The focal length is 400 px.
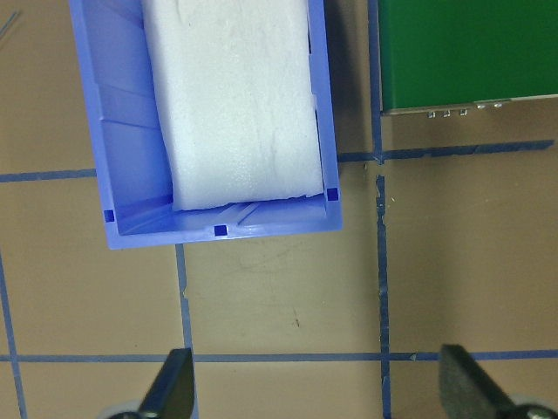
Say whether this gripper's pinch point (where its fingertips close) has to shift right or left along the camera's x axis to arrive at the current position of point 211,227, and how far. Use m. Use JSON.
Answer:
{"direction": "left", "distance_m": 0.070}

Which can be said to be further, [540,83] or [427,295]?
[427,295]

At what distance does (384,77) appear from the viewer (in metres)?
0.376

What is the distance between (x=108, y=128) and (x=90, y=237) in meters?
0.202

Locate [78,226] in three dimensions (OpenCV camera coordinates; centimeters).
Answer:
(-24.8, 1.9, 49.3)

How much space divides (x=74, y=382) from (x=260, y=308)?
0.269 meters

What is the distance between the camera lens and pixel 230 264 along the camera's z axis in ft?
1.578

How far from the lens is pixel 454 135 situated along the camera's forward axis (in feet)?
1.431

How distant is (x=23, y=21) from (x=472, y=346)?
0.640m

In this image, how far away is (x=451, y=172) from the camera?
44.2 cm

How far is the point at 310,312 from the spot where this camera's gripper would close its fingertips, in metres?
0.327

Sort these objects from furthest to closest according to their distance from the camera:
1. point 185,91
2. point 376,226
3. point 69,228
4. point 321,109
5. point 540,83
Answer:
point 69,228 > point 376,226 > point 185,91 > point 540,83 > point 321,109

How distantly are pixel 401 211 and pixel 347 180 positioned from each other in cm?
7.0

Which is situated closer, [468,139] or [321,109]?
[321,109]

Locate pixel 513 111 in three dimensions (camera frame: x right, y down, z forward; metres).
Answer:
(0.245, -0.106, 0.427)

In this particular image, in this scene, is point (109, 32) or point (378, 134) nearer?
point (109, 32)

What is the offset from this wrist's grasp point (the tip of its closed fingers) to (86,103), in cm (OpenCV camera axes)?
(-17.2, -14.6, 17.1)

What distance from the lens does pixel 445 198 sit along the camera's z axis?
44.7 cm

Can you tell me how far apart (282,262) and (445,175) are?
0.207 metres

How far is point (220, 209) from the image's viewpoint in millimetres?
433

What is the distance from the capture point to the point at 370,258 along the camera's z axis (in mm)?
464

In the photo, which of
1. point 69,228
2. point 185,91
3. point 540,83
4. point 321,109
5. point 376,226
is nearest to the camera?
point 321,109

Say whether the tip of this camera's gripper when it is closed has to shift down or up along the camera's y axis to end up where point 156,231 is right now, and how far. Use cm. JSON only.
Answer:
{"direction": "up", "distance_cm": 4.0}

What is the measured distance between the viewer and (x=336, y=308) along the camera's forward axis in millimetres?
477

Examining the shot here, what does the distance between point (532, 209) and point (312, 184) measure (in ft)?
0.797

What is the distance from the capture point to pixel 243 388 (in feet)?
1.650

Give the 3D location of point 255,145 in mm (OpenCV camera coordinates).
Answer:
(-27, -69, 424)
